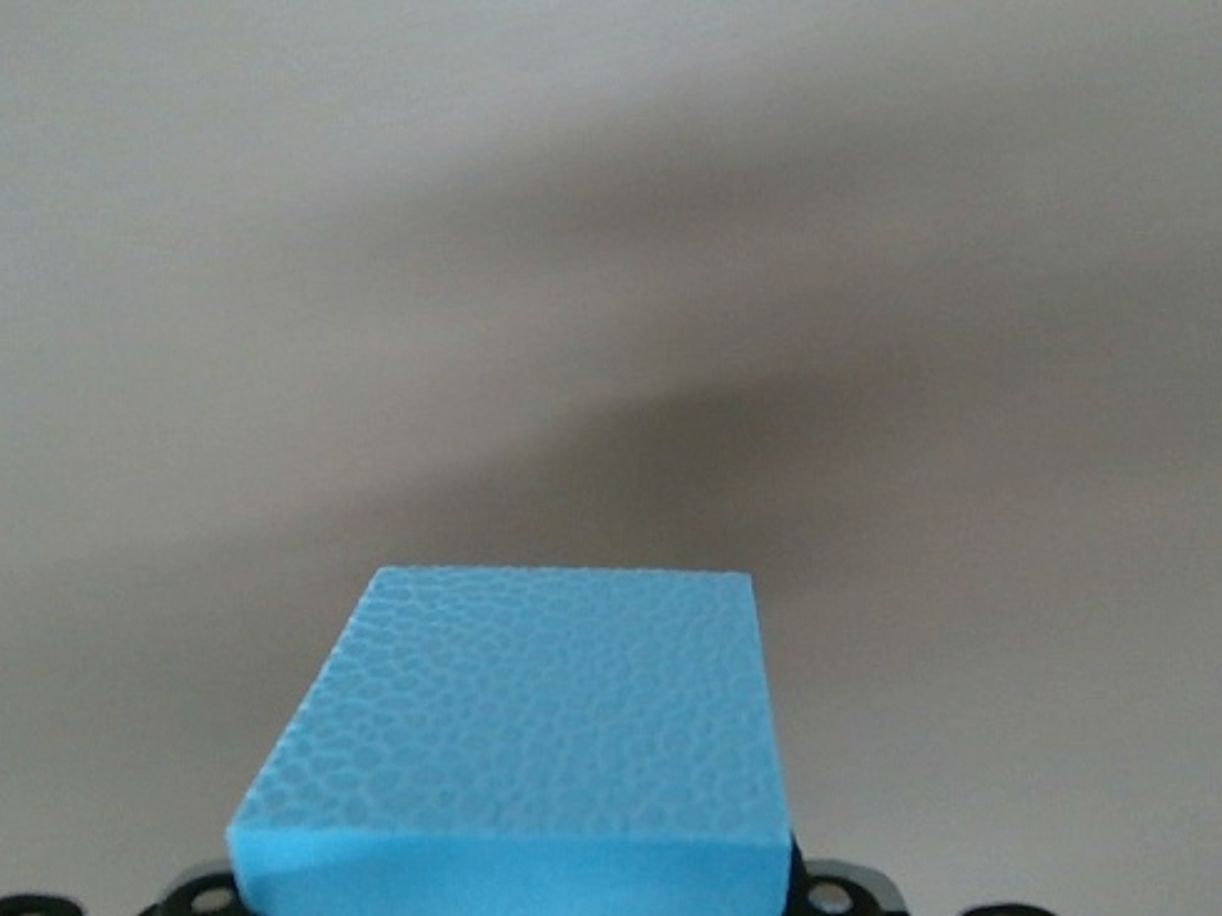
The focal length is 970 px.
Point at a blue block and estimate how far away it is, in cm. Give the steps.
Pixel: (516, 815)
Edges: (247, 796), (782, 796)
Span in the image = 782 - 247 = 535 px
Physical span ~ 6.1 cm
Distance from the camera = focal length * physical span / span in the image = 970 * 6.1 / 535 = 11.1 cm
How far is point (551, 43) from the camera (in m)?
0.24
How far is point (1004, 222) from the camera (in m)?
0.26
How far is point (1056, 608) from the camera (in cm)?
30.8
